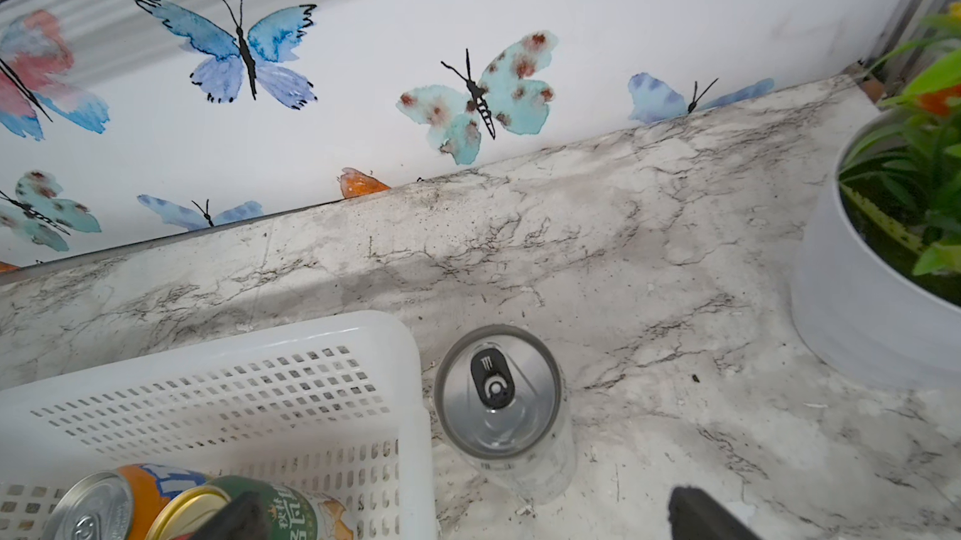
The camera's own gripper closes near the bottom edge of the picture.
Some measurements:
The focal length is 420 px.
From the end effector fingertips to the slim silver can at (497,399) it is 0.078 m.
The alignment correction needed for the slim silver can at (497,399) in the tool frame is 0.015 m to the right and 0.030 m down.
